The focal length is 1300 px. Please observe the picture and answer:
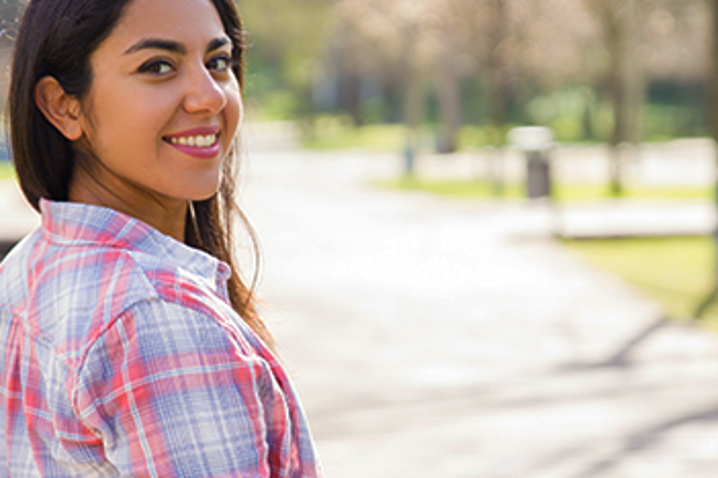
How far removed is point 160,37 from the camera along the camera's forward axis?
1.39 metres

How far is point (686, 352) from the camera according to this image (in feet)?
28.0

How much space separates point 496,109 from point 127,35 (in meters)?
20.8

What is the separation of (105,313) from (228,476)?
7.5 inches

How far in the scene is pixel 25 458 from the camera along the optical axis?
1367mm

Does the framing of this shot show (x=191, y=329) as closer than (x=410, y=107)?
Yes

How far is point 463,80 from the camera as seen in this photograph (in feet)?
185

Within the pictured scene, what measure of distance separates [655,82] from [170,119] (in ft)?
177

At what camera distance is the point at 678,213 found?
706 inches

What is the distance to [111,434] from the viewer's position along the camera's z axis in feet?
3.99

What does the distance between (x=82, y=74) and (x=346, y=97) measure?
5891 cm

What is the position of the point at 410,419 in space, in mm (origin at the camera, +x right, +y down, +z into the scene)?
(273, 964, 6900)

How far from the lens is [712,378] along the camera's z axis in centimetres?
767

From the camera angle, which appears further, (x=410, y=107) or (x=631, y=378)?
(x=410, y=107)

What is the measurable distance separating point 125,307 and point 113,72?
299mm

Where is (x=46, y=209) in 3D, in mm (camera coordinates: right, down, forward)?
(-332, -31, 1389)

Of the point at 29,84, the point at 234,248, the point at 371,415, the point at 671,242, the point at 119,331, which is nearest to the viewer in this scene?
the point at 119,331

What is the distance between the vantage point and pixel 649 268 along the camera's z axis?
12879mm

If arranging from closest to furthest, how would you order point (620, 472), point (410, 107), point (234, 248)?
point (234, 248) → point (620, 472) → point (410, 107)

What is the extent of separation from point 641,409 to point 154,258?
5936 millimetres

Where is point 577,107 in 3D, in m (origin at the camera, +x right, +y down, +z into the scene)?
(9.90, -5.96, 58.77)

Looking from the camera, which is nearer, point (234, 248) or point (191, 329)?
point (191, 329)

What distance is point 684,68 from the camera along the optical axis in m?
44.2
